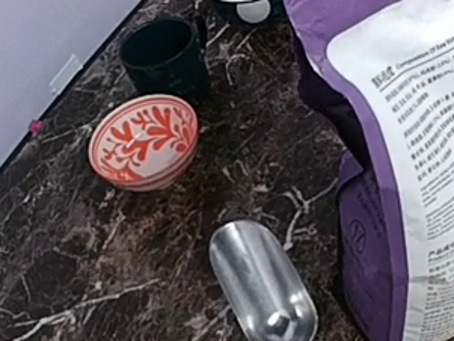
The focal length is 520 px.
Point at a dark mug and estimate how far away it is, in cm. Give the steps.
Pixel: (178, 43)
Endpoints: (121, 59), (204, 59)
Span in pixels = 204 - 121 = 83 px
Real span ≈ 9.3 cm
Distance = focal length × real span / span in pixels = 520 × 9.3 / 83 = 58.3 cm
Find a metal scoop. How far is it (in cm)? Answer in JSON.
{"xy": [263, 287], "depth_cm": 38.7}
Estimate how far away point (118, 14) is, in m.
0.78
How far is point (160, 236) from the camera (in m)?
0.51
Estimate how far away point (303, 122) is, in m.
0.53
